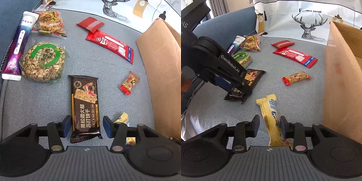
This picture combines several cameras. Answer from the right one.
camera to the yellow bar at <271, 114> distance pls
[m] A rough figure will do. 0.14 meters
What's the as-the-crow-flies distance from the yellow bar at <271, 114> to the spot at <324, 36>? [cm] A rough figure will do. 48 centimeters
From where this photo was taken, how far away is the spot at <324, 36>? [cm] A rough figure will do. 42 centimeters
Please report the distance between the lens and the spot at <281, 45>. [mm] 356 millimeters
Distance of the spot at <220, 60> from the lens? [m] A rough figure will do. 0.11 meters
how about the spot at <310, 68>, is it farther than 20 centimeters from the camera Yes
